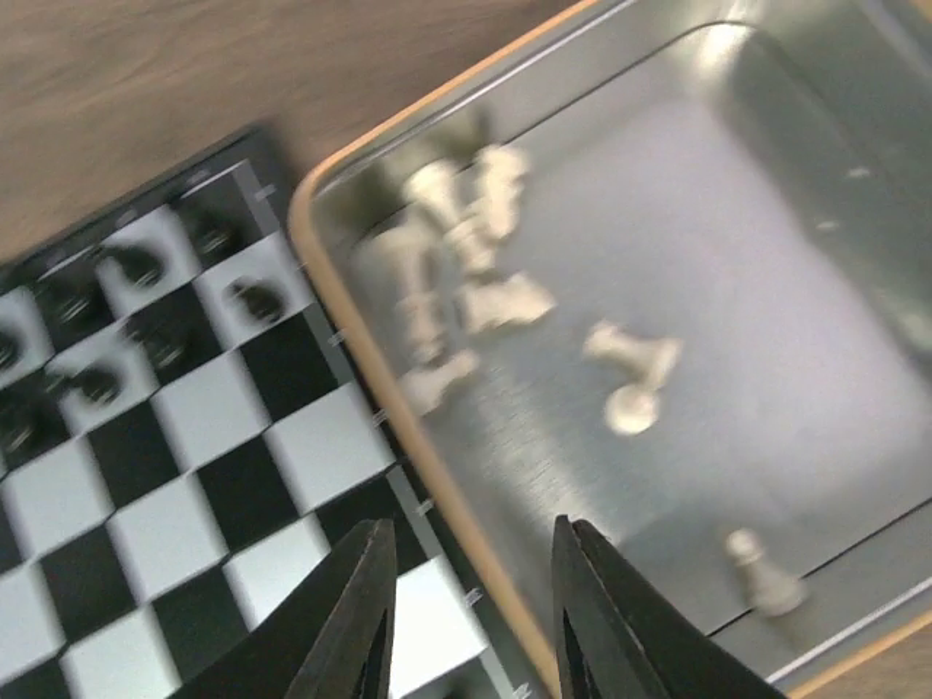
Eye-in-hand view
- lateral correction for the small cream-white pawn seen at column 428, row 188: left
- the cream-white plastic chessmen seen at column 775, row 593 left or right of hand: right
- the cream-white plastic chessmen seen at column 775, row 593 vertical misalignment, end effector frame: down by 6.9 centimetres
- the white pawn seen at column 405, row 246 side-to-side offset: left by 2.3 centimetres
- tool tip to the small cream-white pawn seen at column 428, row 188 along axis: 13.0 centimetres
